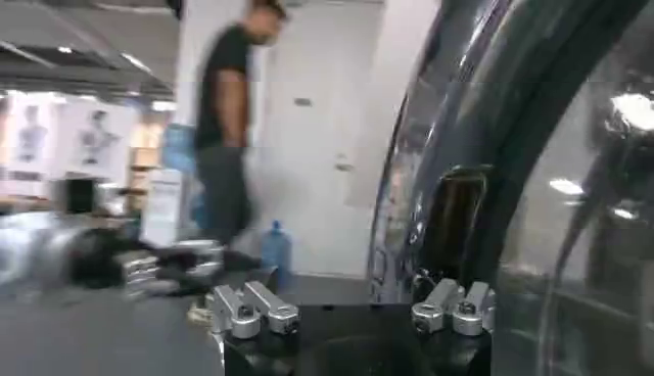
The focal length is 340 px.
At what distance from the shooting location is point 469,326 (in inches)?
5.40
